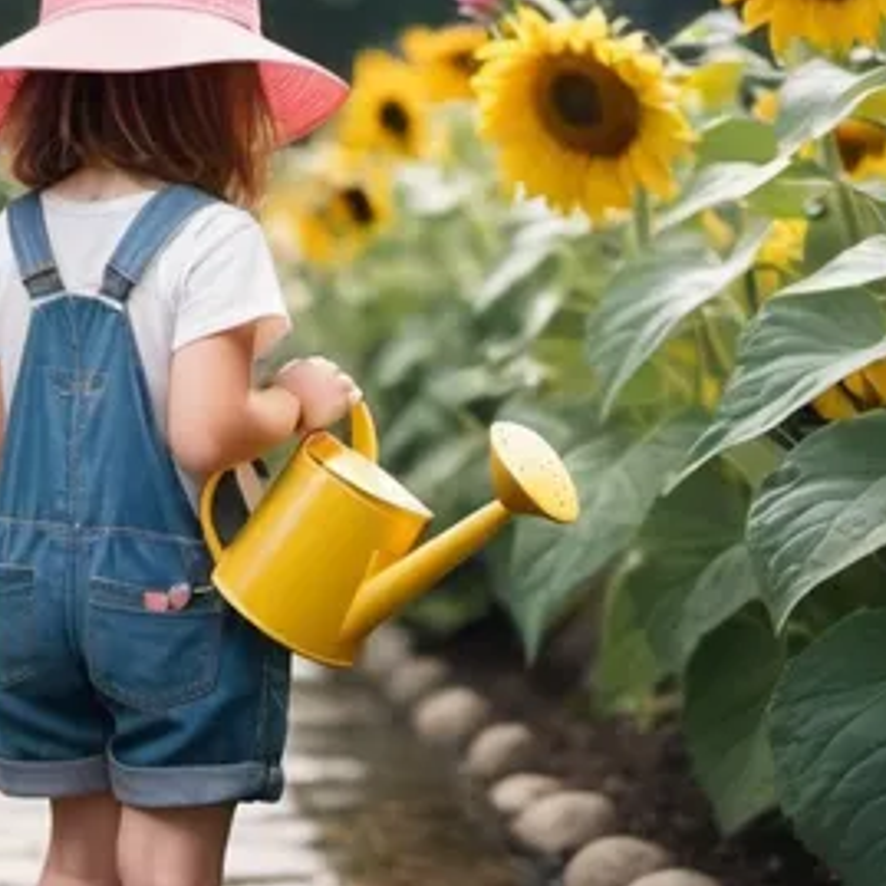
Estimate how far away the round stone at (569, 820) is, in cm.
382.2
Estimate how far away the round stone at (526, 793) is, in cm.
407.4
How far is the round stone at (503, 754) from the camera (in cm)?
435.9
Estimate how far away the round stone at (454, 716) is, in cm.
476.6
